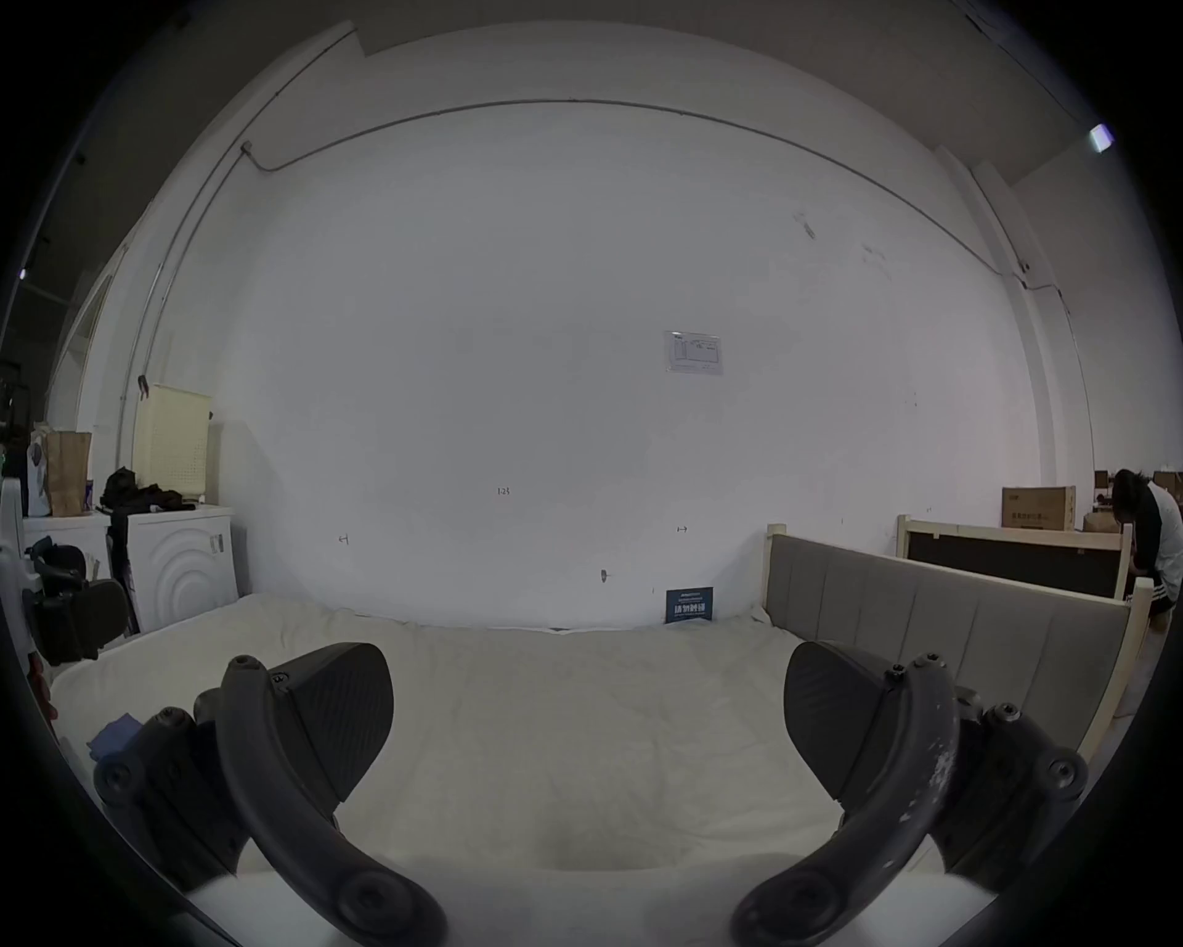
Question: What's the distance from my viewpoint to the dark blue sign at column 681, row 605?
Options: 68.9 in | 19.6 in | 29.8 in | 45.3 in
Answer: 45.3 in

